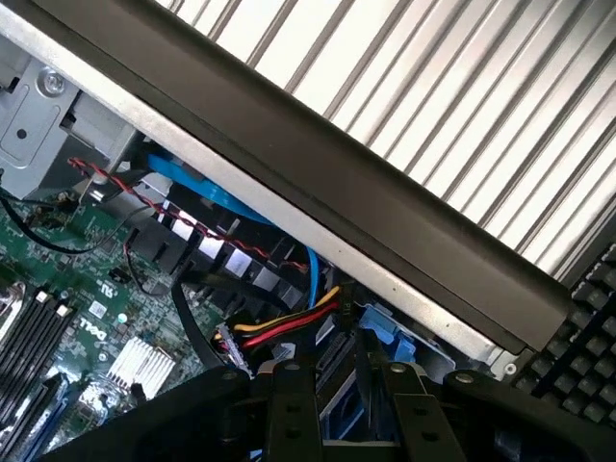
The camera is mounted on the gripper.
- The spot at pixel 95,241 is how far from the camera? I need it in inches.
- approx. 12.7 in
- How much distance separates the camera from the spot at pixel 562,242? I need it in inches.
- approx. 12.8 in
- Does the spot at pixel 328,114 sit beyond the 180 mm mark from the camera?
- yes
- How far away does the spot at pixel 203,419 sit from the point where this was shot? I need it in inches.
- approx. 3.5 in
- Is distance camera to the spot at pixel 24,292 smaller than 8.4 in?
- no
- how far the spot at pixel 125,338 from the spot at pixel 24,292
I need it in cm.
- approx. 9.8 cm
